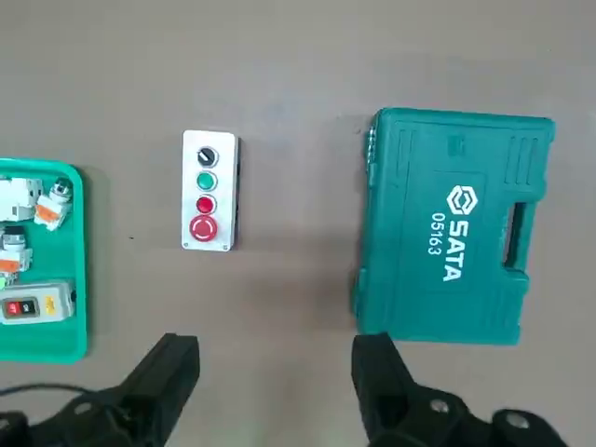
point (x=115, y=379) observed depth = 63.4 cm
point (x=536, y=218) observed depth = 59.1 cm
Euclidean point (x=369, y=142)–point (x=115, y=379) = 59.3 cm
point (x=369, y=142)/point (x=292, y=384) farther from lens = point (x=292, y=384)
